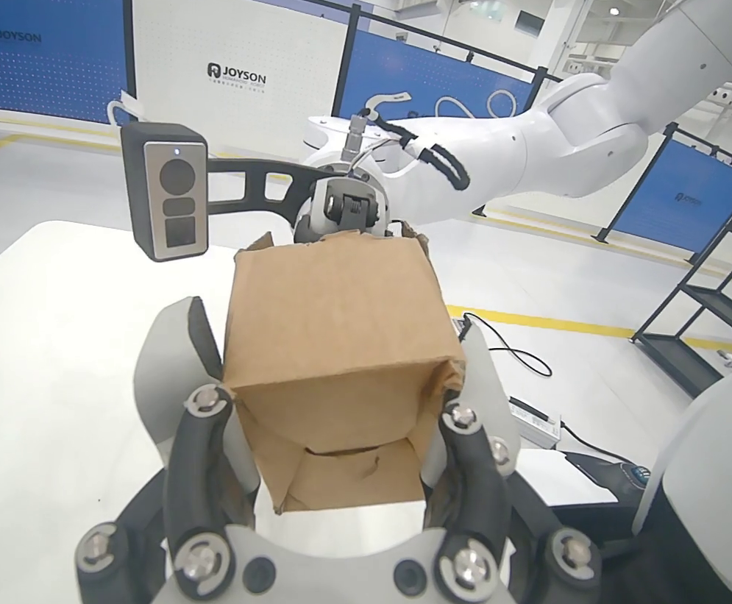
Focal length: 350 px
[request] How much farther off is the spot at pixel (556,383) than the spot at pixel (634,538)?
[A] 4591 millimeters
[B] 966 millimeters
[C] 2106 millimeters
[D] 443 millimeters
[reply] B
[request] Which is farther out, the spot at pixel (294,17) or the spot at pixel (175,193)?
[A] the spot at pixel (294,17)
[B] the spot at pixel (175,193)
[reply] A
[request] How much distance separates the camera from the spot at pixel (332,318)?
[A] 31 millimeters
[B] 47 millimeters
[C] 111 millimeters
[D] 72 millimeters
[reply] C
[request] Compute the depth of the spot at pixel (311,92) in camera coordinates.
[A] 2584 millimeters
[B] 4304 millimeters
[reply] A
[request] What's the camera's distance to the spot at pixel (54,400)?
[A] 86 millimeters
[B] 152 millimeters
[C] 270 millimeters
[reply] C
[request] What distance separates the spot at pixel (294,17) from the spot at pixel (634,538)?
[A] 4871 millimeters
[B] 2990 millimeters
[C] 1835 millimeters
[reply] B
